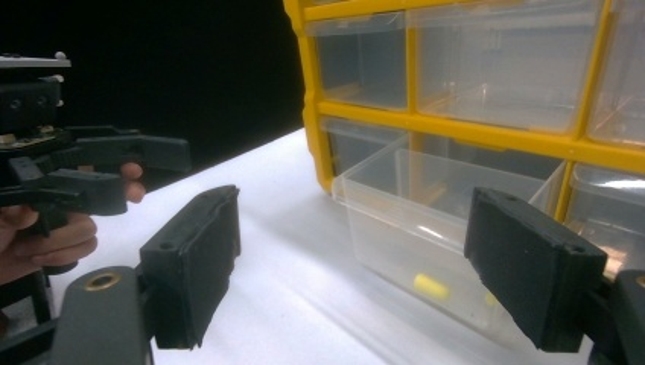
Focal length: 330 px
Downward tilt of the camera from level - 28 deg
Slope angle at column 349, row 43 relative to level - 88 deg
